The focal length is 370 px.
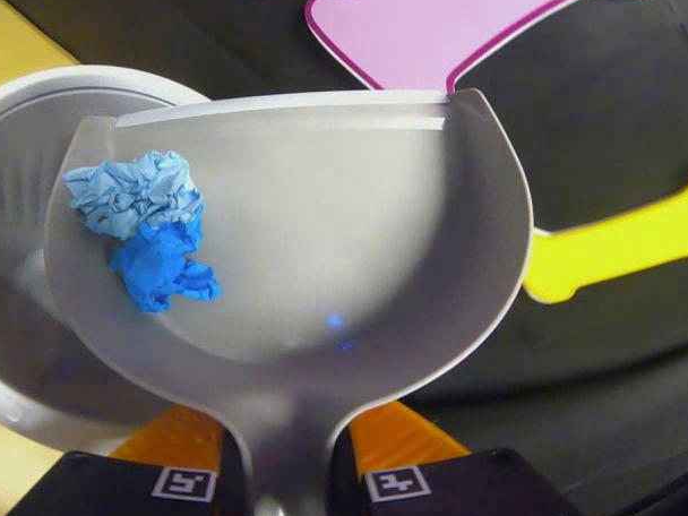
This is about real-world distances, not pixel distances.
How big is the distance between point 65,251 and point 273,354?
3.99 inches

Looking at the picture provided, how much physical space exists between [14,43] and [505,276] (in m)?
0.68

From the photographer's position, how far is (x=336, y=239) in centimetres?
15.7

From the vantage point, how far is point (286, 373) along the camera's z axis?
0.14 metres

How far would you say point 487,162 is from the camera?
0.15 meters

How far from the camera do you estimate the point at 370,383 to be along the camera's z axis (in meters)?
0.12

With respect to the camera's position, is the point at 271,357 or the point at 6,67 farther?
the point at 6,67

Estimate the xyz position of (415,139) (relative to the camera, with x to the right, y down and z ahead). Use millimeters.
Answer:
(36, -63, 163)

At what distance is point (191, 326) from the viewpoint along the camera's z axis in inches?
5.65

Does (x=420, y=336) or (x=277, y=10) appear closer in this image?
(x=420, y=336)

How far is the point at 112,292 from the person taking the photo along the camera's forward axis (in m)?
0.13

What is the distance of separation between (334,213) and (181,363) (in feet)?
0.32

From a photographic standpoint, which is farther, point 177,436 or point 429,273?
point 429,273

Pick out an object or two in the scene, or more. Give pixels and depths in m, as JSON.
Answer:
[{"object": "dustpan", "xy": [335, 247], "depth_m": 0.156}]

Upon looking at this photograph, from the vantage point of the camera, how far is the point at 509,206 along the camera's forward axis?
13.5 centimetres

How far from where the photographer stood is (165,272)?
5.30 inches

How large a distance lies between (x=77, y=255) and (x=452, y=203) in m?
0.17

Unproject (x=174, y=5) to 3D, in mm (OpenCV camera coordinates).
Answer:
(-160, -289, 250)
